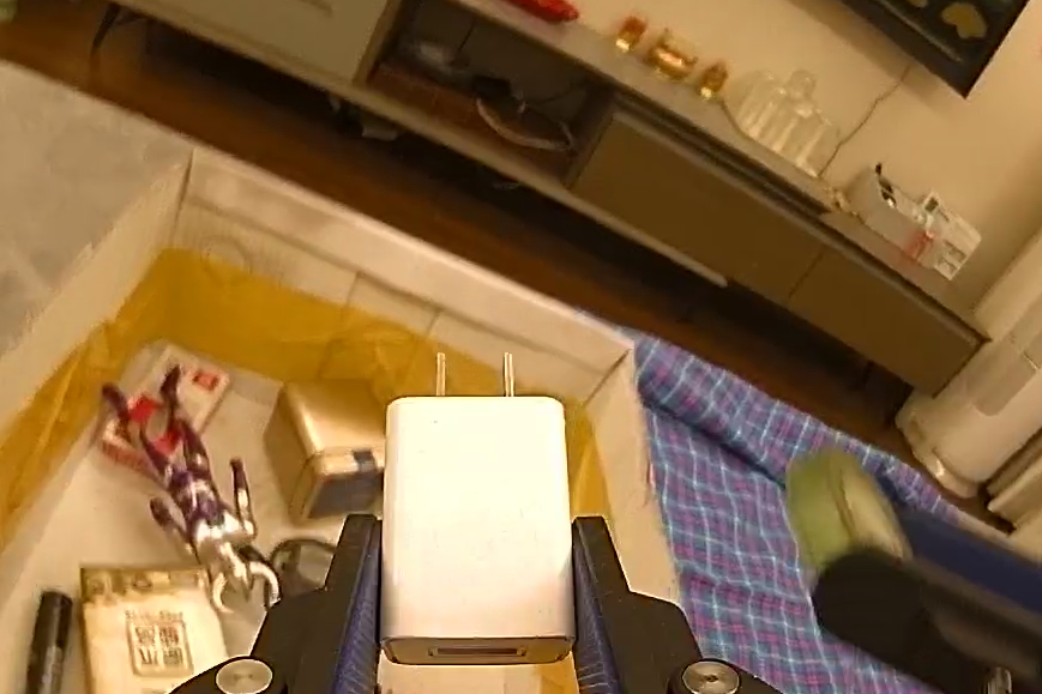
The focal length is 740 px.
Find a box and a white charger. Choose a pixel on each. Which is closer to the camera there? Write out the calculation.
Box: at (25, 376), depth ≈ 20.6 cm
White charger: at (473, 524), depth ≈ 11.3 cm
Compare the depths: 11.3 < 20.6
Answer: white charger
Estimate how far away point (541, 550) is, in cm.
11.1
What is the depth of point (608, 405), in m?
0.343
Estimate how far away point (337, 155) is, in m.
1.632
